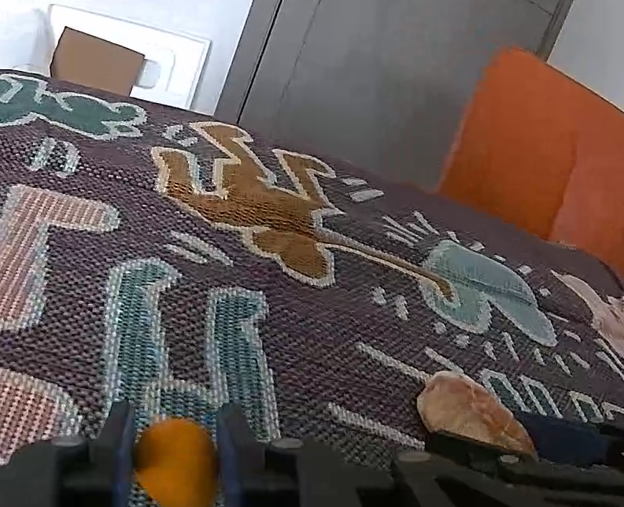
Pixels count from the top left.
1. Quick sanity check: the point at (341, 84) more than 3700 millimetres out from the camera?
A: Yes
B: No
B
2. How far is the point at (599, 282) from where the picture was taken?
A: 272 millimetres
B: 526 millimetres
B
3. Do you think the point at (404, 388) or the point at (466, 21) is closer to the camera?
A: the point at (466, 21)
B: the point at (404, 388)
B
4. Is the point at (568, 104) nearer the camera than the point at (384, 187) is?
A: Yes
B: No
B
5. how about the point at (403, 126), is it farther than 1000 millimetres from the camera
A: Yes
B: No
A
